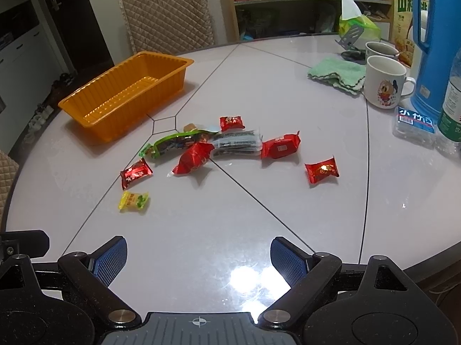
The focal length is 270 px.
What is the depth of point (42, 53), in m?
2.45
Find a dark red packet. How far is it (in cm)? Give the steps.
Pixel: (135, 173)
Edges: (121, 181), (148, 165)
Size in the image = sqrt((148 - 121)**2 + (181 - 165)**2) = 31 px
True size ~ 5.1 cm
Distance = focal length * true size / size in the image = 270 * 5.1 / 31 = 44.4 cm
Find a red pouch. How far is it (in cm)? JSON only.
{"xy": [193, 158], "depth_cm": 36.5}
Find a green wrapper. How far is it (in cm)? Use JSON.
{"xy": [176, 142], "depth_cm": 42.5}
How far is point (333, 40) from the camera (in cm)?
66.9
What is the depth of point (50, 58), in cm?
260.7
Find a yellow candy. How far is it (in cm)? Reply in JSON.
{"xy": [133, 200], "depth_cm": 37.7}
